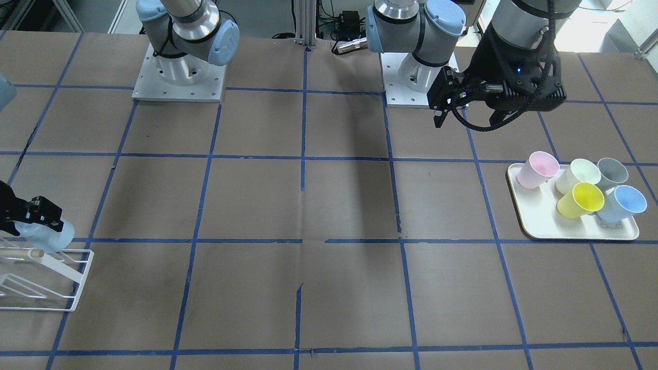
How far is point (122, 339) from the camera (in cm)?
72.8
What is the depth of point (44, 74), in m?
1.088
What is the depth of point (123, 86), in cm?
107.1
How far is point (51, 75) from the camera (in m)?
1.087
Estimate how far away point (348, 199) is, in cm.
90.9
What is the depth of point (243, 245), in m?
0.840
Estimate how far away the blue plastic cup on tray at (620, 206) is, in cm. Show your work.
True size: about 7.1 cm
Opposite edges: (613, 192), (627, 219)
Size in pixels = sqrt((627 - 613)^2 + (219 - 192)^2) = 30 px
Focal length: about 360 px
Depth = focal length * true size / size in pixels = 360 * 7.1 / 30 = 85.2 cm
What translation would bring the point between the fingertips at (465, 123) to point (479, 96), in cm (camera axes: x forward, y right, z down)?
-7.8, -1.0, -2.3
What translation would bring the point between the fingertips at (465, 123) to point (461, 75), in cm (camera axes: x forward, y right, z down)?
-9.1, -3.9, -4.8
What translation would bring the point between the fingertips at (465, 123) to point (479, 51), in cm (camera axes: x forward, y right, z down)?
-12.1, -2.8, -6.8
